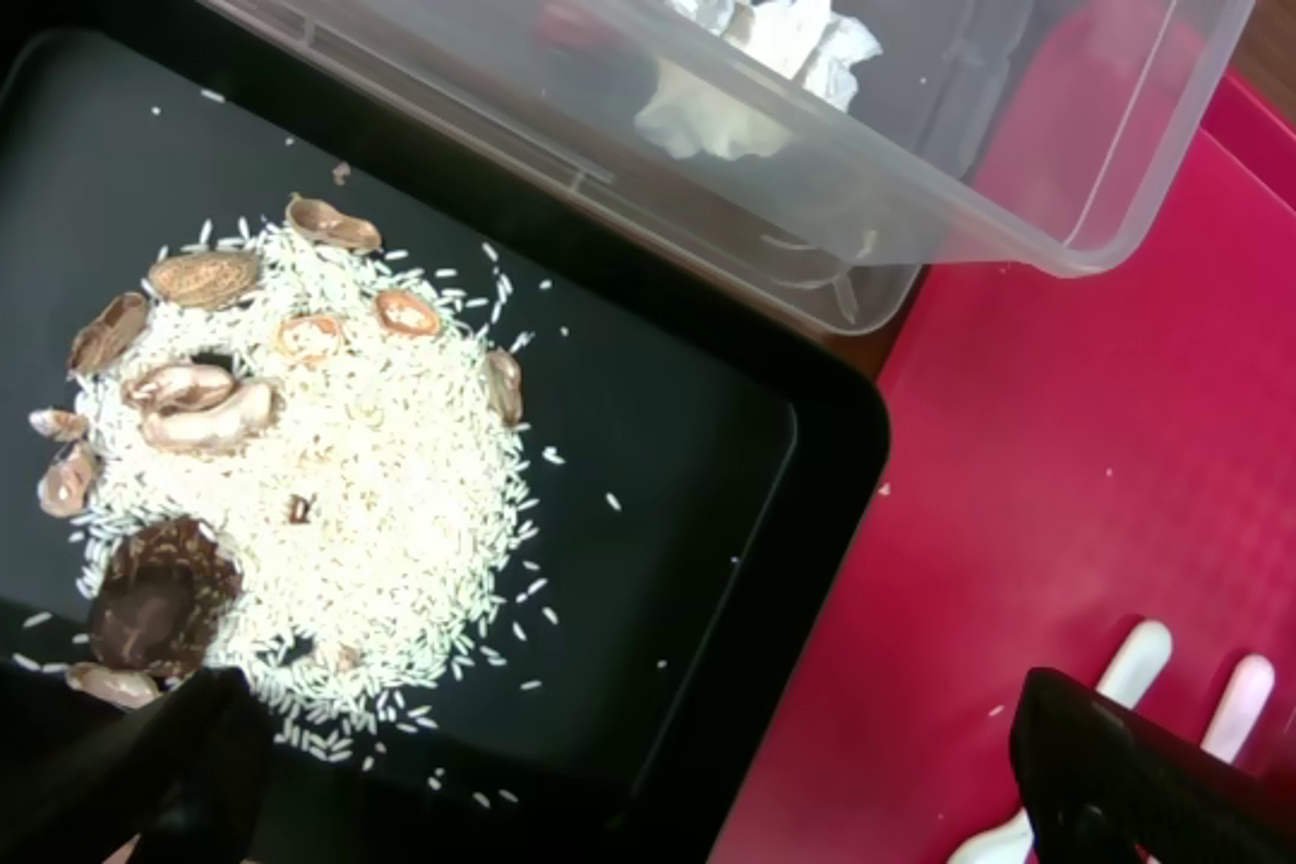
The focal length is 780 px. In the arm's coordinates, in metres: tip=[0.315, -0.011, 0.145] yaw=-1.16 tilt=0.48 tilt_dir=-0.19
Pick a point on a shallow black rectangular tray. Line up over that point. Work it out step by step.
Shallow black rectangular tray: pixel (690, 457)
Where the gripper would land: (497, 510)
Gap right in the picture ≈ 0.063 m
Gap up in the picture ≈ 0.015 m
Picture right, in the arm's axes = (cos(yaw), sin(yaw)) = (cos(-1.16), sin(-1.16)) = (0.399, -0.917)
Picture up, in the arm's axes = (-sin(yaw), cos(yaw)) = (0.917, 0.399)
Move = gap right · picture right + gap up · picture up = 0.063 · (0.399, -0.917) + 0.015 · (0.917, 0.399) = (0.039, -0.052) m
Target = tip + move = (0.315, -0.011) + (0.039, -0.052) = (0.354, -0.063) m
Distance to move = √(0.039² + (-0.052)²) = 0.065 m
Lined up already (within 0.02 m)? 0.065 ≥ 0.02, so no
